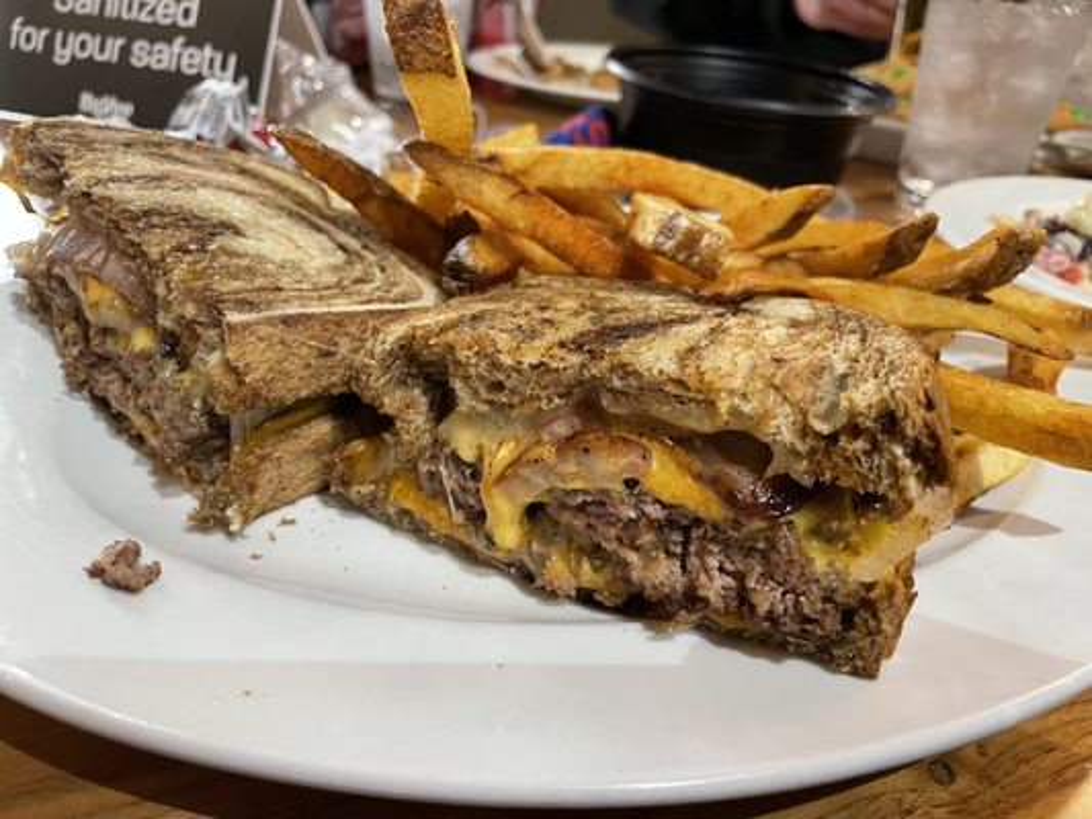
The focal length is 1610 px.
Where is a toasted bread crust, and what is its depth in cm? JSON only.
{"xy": [681, 375], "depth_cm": 31.9}
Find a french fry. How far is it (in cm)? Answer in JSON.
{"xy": [896, 306], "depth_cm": 36.6}
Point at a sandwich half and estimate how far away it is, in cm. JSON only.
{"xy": [666, 455], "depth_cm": 32.7}
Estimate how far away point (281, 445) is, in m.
0.353
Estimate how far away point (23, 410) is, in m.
0.365
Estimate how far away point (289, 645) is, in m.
0.302
